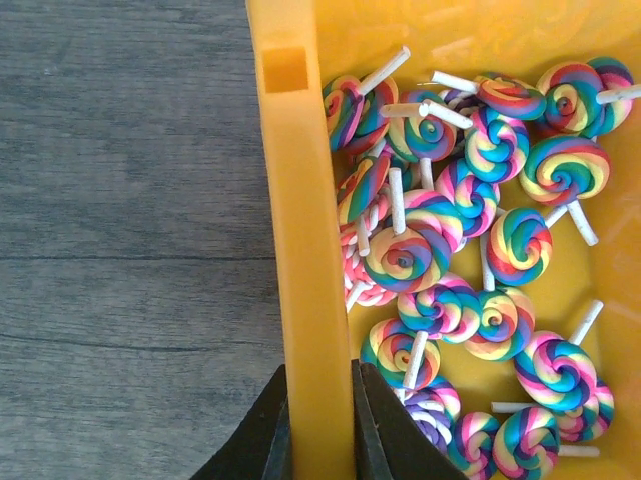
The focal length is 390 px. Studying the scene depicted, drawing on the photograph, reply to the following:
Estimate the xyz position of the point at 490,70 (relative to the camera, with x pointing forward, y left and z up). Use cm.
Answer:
(12.9, -5.5, 5.7)

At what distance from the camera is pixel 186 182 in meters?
0.138

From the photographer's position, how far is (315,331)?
6.4 centimetres

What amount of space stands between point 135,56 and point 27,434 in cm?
13.8

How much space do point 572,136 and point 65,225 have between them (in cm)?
17.2

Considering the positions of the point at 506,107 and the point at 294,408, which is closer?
the point at 294,408

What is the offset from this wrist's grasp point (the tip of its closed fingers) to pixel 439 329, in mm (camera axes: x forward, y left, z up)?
(27, -35, 8)

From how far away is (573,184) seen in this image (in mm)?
124

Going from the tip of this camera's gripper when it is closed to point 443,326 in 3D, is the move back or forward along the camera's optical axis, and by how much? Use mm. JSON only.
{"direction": "forward", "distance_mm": 28}

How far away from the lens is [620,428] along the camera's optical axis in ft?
0.425

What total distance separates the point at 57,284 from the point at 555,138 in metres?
0.174

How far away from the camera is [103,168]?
137 mm

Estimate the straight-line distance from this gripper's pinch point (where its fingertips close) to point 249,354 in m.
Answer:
0.052

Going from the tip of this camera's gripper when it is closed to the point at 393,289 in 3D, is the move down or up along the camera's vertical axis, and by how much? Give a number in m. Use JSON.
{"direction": "up", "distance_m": 0.021}

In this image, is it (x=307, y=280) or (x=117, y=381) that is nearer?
(x=307, y=280)

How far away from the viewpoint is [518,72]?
0.130m

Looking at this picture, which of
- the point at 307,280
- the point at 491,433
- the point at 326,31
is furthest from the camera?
the point at 491,433

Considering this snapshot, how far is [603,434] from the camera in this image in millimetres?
132

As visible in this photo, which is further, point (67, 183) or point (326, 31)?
point (67, 183)

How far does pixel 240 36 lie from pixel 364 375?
12.3 centimetres

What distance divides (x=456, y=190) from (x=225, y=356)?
0.317 feet

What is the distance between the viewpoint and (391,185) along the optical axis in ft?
0.393

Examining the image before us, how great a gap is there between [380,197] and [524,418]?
0.087 metres

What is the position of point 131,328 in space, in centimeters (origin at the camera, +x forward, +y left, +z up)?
(13.7, 6.8, -3.0)

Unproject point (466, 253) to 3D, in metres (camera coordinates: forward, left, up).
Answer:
(0.133, -0.048, -0.003)

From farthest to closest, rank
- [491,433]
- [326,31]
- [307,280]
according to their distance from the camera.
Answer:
[491,433] → [326,31] → [307,280]

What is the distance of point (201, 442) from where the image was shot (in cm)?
13.8
